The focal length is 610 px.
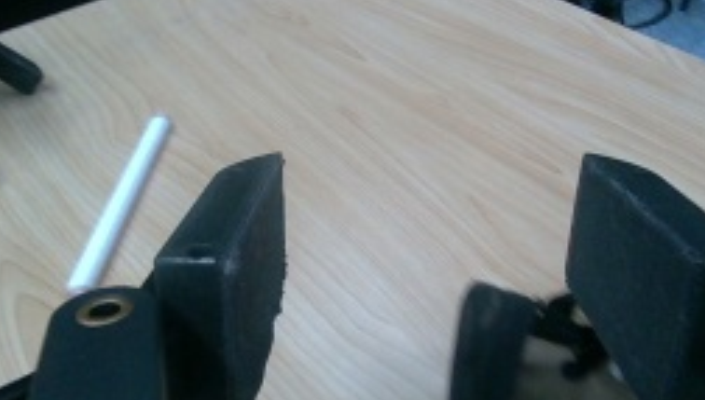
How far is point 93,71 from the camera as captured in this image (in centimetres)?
46.3

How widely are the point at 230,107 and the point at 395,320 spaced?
0.673 ft

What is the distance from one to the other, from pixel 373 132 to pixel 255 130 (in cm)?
7.9

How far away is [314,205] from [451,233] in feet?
0.27

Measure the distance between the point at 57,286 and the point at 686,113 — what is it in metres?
0.41

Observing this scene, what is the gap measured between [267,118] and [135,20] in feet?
0.61

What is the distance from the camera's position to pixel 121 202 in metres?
0.35

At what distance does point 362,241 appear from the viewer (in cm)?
33.7

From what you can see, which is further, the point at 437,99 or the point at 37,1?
the point at 37,1

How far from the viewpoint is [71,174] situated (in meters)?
0.38

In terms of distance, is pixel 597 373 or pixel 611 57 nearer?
pixel 597 373

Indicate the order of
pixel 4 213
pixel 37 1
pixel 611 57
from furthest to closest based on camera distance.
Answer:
pixel 37 1, pixel 611 57, pixel 4 213

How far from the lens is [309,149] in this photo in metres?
0.39

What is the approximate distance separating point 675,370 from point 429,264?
25.1 cm

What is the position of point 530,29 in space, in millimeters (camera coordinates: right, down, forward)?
(147, -141, 494)

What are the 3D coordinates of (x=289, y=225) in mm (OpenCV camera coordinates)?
(-35, 14, 348)

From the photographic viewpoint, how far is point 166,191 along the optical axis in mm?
369

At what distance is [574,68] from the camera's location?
0.45 metres

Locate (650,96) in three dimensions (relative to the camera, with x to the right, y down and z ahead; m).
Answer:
(0.214, -0.074, 0.427)

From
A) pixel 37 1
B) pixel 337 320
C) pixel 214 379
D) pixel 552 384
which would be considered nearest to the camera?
pixel 214 379

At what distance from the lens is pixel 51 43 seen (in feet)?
1.62

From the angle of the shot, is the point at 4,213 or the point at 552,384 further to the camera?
the point at 4,213

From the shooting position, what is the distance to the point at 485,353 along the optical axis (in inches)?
8.35
